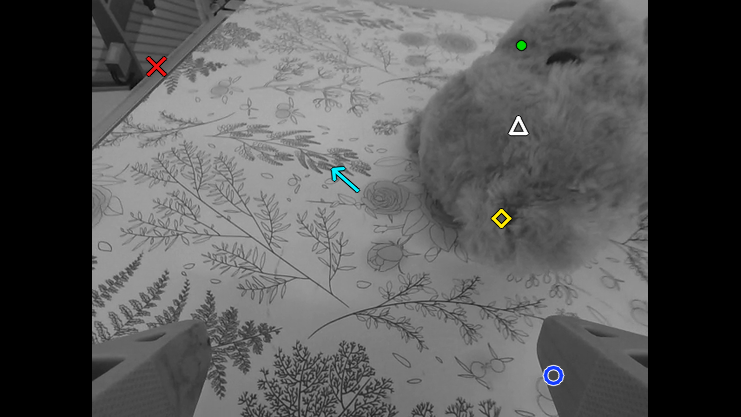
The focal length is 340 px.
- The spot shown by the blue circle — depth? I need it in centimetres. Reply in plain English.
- I'd estimate 8.7 cm.
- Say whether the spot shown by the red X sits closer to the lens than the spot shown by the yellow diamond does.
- No
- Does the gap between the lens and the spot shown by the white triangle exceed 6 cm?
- Yes
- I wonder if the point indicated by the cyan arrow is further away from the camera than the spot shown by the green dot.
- Yes
